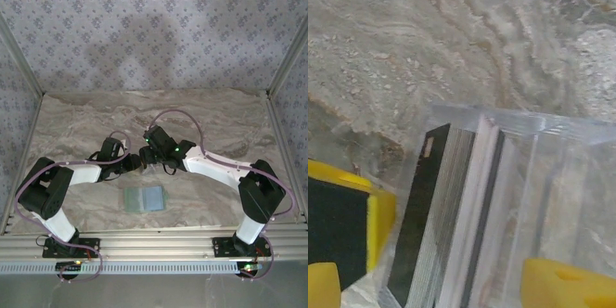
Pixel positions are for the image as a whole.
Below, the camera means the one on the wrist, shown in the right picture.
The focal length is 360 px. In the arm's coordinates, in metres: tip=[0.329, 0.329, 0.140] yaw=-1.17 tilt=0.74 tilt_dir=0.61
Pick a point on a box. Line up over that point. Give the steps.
Box: pixel (583, 197)
Going straight down, the gripper lands at: (457, 264)
Error right in the picture ≈ 0.065 m
Error up in the picture ≈ 0.032 m
Picture right, in the arm's axes = (cos(yaw), sin(yaw)) = (cos(-1.17), sin(-1.17)) = (0.390, -0.921)
Picture up, in the arm's axes = (-sin(yaw), cos(yaw)) = (0.921, 0.390)
Move = error right × picture right + error up × picture up = 0.065 × (0.390, -0.921) + 0.032 × (0.921, 0.390) = (0.055, -0.047) m
Target = tip + move = (0.329, 0.329) + (0.055, -0.047) = (0.384, 0.282) m
Distance to move = √(0.055² + (-0.047)²) = 0.072 m
Lined up to begin with (within 0.02 m)? 0.072 ≥ 0.02, so no
